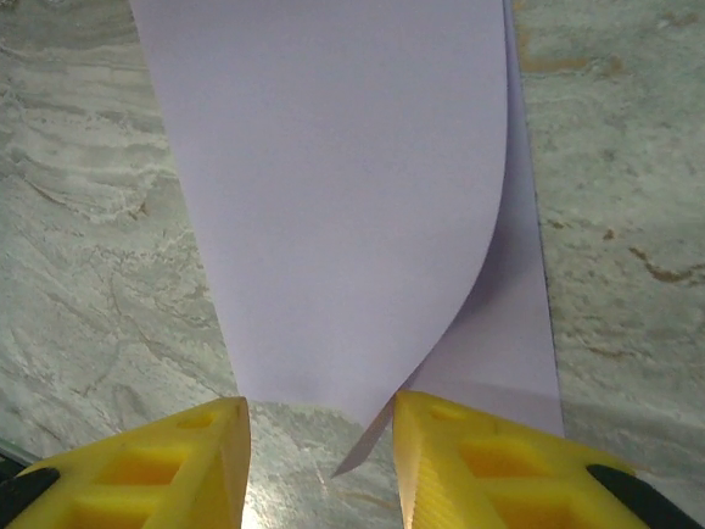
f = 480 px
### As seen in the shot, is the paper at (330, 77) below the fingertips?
No

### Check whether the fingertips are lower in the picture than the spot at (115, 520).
No

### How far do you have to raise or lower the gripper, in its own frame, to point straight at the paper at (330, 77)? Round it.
Up 6 cm

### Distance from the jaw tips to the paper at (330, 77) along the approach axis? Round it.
Approx. 5 cm

